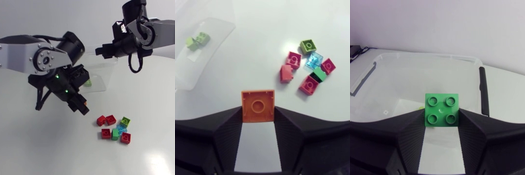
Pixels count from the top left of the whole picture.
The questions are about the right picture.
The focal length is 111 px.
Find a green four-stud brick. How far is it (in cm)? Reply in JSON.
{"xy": [441, 109], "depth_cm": 9.7}
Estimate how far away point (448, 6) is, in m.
0.375
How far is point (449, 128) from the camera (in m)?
0.303
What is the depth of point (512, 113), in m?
0.318
